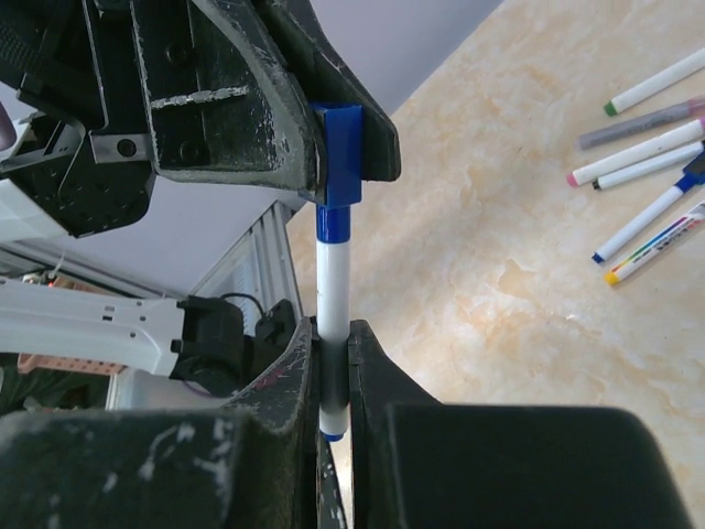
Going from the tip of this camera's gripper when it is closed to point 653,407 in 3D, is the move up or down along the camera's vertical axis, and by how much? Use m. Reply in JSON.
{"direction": "down", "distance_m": 0.066}

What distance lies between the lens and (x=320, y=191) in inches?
3.81

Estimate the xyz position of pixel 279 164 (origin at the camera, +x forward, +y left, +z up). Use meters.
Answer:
(0.103, 0.017, 0.025)

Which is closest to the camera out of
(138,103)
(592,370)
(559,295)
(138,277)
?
(138,103)

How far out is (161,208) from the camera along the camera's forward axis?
690 millimetres

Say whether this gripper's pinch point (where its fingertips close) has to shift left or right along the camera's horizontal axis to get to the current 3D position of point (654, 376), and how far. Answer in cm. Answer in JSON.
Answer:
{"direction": "right", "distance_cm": 19.6}

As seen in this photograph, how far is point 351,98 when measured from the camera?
100 millimetres

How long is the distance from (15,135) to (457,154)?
1.267 ft

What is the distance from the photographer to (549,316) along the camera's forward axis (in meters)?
0.333

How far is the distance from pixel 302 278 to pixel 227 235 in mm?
233

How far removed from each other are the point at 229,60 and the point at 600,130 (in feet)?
1.112

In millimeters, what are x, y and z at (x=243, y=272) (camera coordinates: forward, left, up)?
(711, 178, -8)

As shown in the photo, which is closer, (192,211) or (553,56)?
(553,56)

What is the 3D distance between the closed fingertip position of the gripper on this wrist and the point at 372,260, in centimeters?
35.5

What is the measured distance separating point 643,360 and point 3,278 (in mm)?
498

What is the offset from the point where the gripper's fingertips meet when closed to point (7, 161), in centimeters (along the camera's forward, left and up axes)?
(8.4, 18.5, 7.8)

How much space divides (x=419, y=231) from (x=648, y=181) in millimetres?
212

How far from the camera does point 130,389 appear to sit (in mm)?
857

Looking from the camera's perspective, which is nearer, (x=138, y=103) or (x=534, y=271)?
(x=138, y=103)

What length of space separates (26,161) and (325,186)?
0.219 meters

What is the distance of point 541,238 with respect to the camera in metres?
0.363

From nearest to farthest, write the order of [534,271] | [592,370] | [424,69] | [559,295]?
[592,370]
[559,295]
[534,271]
[424,69]

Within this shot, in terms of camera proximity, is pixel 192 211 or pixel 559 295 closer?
pixel 559 295

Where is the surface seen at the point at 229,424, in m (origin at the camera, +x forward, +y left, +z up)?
(0.034, 0.010, -0.012)

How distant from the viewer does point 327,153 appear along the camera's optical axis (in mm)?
94

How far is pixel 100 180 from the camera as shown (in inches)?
9.26

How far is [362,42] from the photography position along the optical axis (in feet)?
1.898
